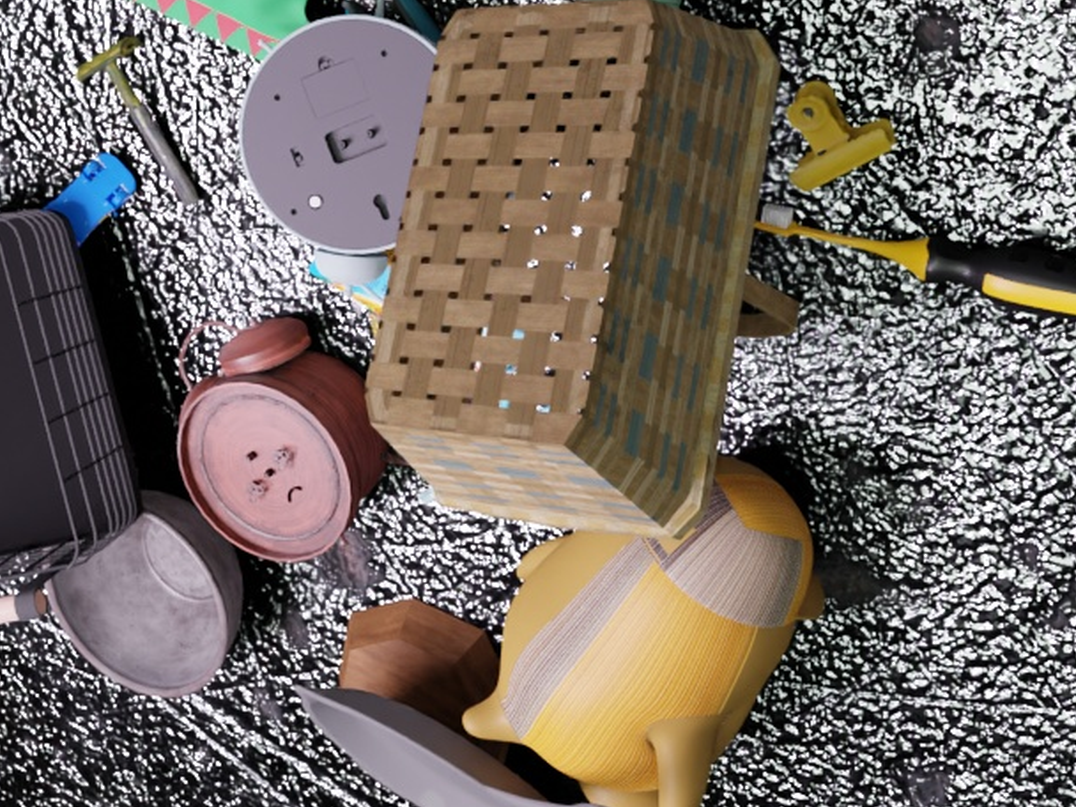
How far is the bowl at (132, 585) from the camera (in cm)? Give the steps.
Opposite edges: (91, 665), (224, 540)
True size across the view ≈ 12.1 cm
Apparent size = √((224 − 91)² + (665 − 540)²) = 183 px
Focal length ≈ 1620 px
Depth = focal length × true size ÷ apparent size = 1620 × 12.1 ÷ 183 = 107.1 cm
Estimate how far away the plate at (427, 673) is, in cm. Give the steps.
Opposite edges: (347, 631), (495, 688)
True size across the view ≈ 10.1 cm
Apparent size = √((495 − 347)² + (688 − 631)²) = 159 px
Depth = focal length × true size ÷ apparent size = 1620 × 10.1 ÷ 159 = 102.9 cm
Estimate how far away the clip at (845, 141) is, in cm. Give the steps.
Opposite edges: (811, 80), (811, 191)
True size across the view ≈ 5.5 cm
Apparent size = 191 − 80 = 111 px
Depth = focal length × true size ÷ apparent size = 1620 × 5.5 ÷ 111 = 80.3 cm
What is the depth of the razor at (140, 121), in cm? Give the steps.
Opposite edges: (84, 62), (201, 200)
True size across the view ≈ 10.9 cm
Apparent size = √((201 − 84)² + (200 − 62)²) = 181 px
Depth = focal length × true size ÷ apparent size = 1620 × 10.9 ÷ 181 = 97.6 cm
